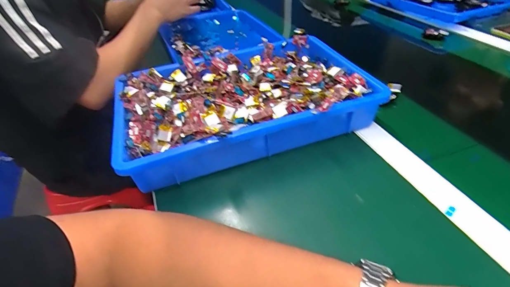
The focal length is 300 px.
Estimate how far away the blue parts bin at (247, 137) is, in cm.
48.1
